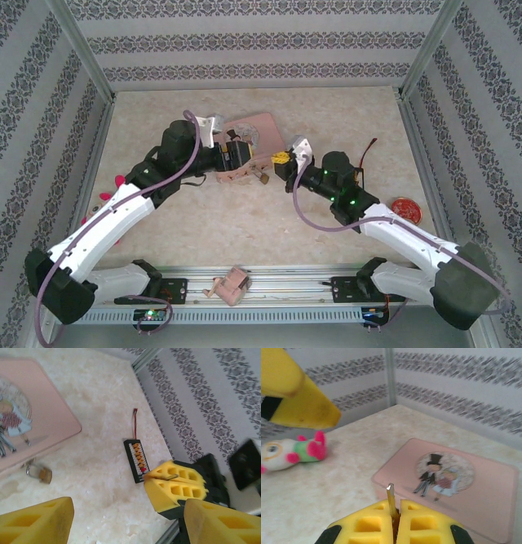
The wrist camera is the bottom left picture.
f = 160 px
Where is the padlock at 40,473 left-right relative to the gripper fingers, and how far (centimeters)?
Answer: 17.3 cm left to line up with the padlock at 40,473.
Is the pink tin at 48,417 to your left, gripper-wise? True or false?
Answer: True
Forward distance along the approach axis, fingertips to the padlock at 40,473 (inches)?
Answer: Still 7.3 in.
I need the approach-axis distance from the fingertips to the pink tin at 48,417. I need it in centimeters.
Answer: Still 21.8 cm.
